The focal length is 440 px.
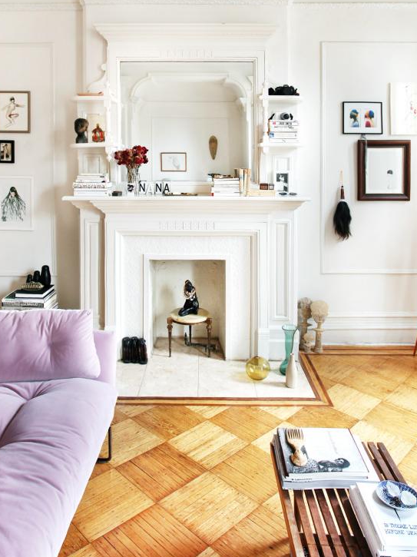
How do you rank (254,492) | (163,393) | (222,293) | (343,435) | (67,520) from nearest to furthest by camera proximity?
1. (67,520)
2. (343,435)
3. (254,492)
4. (163,393)
5. (222,293)

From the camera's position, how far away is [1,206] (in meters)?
3.36

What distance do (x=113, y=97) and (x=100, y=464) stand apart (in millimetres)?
2431

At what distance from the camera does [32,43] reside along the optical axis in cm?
316

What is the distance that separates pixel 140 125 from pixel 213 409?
208 cm

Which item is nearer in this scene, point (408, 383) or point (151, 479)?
point (151, 479)

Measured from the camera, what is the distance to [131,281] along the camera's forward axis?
3326 millimetres

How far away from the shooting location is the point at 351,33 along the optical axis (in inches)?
130

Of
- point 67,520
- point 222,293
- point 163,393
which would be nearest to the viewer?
point 67,520

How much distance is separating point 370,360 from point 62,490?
8.74ft

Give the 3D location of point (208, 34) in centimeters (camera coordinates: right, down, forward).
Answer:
(0, -181, 310)

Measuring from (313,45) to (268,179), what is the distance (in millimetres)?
1104

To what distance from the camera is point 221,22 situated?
3.12 meters

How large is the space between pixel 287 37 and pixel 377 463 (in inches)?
115

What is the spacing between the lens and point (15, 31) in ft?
10.3

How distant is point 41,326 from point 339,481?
138cm

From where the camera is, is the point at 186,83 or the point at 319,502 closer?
the point at 319,502

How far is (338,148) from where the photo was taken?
3.45 metres

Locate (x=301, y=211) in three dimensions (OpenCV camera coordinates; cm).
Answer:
(73, -54, 351)

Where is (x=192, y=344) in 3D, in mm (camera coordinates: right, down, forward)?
(-135, 515, 3629)

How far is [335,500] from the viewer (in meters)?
1.41

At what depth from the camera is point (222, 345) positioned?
354 cm

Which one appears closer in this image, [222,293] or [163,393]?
[163,393]
